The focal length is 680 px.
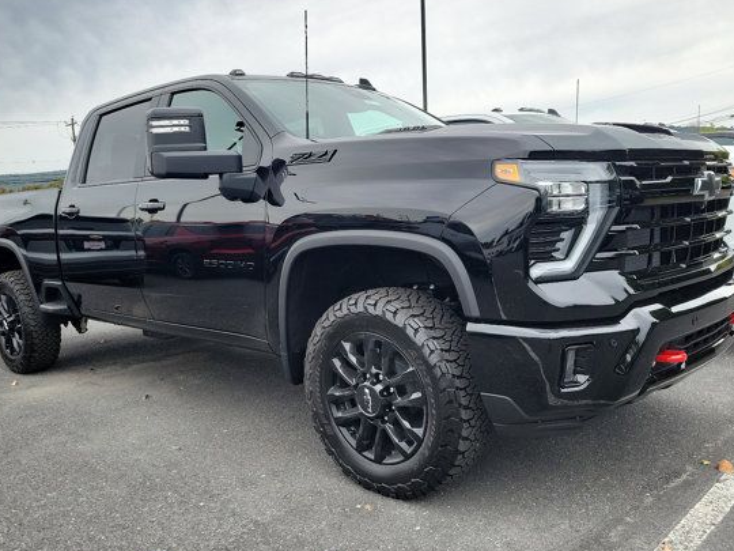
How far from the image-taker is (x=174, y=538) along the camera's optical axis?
2.53 meters

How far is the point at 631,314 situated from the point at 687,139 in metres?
1.02

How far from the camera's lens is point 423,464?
2.64 m

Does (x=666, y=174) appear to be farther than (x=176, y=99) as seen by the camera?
No

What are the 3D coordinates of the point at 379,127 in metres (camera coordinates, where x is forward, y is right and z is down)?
(3.72, 0.07, -0.81)

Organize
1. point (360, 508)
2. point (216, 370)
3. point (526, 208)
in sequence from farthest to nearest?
1. point (216, 370)
2. point (360, 508)
3. point (526, 208)

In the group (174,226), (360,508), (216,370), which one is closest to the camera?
(360,508)

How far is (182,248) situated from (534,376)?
2019 millimetres

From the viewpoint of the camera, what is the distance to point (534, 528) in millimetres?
2565

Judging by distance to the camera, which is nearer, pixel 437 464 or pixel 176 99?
pixel 437 464

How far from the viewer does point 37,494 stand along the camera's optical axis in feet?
9.62

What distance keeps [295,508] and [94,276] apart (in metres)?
2.33

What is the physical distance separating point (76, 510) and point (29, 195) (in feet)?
9.63

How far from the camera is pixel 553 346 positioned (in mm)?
2310

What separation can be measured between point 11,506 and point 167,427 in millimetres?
1052

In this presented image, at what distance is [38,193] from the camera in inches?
190

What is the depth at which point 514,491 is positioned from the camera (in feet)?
9.43

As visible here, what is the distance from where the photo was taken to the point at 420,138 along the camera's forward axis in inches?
104

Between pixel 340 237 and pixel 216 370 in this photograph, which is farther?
pixel 216 370

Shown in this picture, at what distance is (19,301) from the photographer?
4865 mm

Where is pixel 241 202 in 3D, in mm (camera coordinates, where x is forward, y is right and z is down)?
(3239, -602, -351)

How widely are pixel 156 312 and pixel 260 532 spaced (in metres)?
1.77

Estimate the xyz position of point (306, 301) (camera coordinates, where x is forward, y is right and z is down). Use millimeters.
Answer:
(3165, -283, 121)
